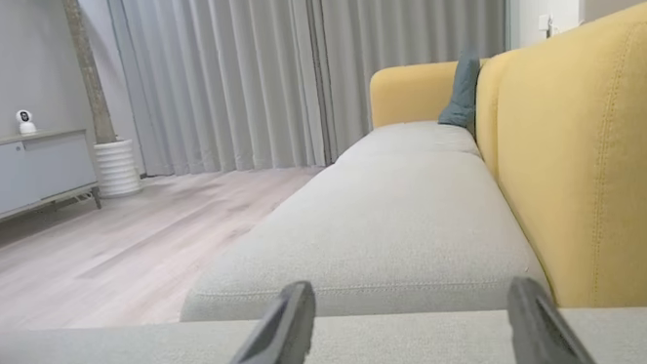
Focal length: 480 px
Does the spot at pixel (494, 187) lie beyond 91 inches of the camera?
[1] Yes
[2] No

[2]

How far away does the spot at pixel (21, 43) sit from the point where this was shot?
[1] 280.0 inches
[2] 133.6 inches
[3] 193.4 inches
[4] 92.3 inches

[2]

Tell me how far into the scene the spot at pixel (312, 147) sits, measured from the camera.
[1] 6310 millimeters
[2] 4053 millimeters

[2]

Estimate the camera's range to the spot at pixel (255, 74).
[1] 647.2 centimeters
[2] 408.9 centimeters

[2]

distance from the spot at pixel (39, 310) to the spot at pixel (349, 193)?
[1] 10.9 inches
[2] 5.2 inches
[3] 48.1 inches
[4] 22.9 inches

[3]

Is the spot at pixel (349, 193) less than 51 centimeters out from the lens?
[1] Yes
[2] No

[2]

